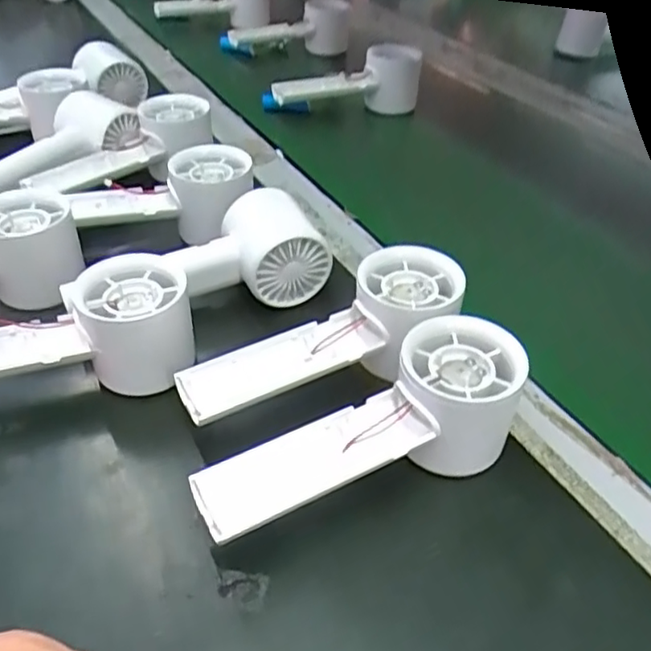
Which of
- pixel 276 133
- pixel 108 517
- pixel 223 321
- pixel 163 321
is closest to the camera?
pixel 108 517

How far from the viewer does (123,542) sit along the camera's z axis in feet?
0.897

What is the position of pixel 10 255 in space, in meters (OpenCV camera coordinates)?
(-0.187, -0.041, 0.375)

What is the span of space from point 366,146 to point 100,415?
483mm

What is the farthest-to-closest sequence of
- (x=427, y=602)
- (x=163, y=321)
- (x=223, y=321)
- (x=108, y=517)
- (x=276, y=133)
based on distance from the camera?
1. (x=276, y=133)
2. (x=223, y=321)
3. (x=163, y=321)
4. (x=108, y=517)
5. (x=427, y=602)

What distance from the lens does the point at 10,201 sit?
393mm

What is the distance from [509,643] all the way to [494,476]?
0.083m

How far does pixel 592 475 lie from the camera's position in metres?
0.310

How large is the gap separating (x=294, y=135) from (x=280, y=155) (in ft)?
0.323

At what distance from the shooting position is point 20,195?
0.392 meters

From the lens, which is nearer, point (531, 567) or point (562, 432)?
point (531, 567)

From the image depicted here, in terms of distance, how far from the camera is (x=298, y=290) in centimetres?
39.6

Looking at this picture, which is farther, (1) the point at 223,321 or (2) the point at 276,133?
(2) the point at 276,133

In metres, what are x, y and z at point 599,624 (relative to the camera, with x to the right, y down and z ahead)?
(0.108, 0.118, 0.248)

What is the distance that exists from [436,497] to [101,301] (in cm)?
19.4

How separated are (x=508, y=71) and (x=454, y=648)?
0.676 metres

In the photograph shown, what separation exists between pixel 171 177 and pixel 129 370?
0.150m

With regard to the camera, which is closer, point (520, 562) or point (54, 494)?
point (520, 562)

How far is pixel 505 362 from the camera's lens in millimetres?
295

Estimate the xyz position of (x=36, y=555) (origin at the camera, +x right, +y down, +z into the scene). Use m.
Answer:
(-0.124, 0.099, 0.270)

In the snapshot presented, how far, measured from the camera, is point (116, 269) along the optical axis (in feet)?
1.118

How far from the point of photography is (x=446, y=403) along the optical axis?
27.6 centimetres

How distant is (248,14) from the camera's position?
85.5cm
